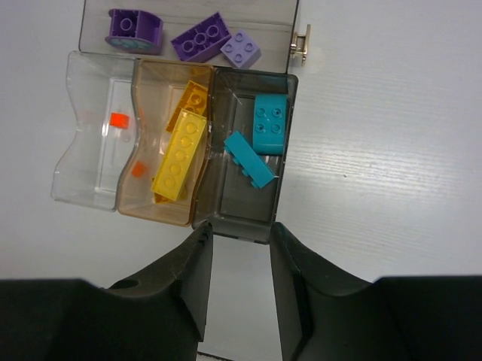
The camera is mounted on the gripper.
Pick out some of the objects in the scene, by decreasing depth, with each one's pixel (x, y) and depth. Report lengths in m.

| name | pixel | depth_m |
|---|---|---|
| clear plastic box | [123, 104] | 0.365 |
| clear plastic bin | [87, 174] | 0.361 |
| clear plastic bin | [227, 198] | 0.345 |
| clear plastic bin | [159, 86] | 0.336 |
| yellow toy brick | [193, 99] | 0.336 |
| clear plastic bin | [270, 23] | 0.333 |
| purple toy brick | [203, 41] | 0.321 |
| yellow toy brick | [169, 182] | 0.321 |
| purple toy brick | [131, 31] | 0.320 |
| purple toy brick | [241, 51] | 0.318 |
| teal toy brick | [236, 145] | 0.309 |
| teal toy brick | [269, 114] | 0.295 |

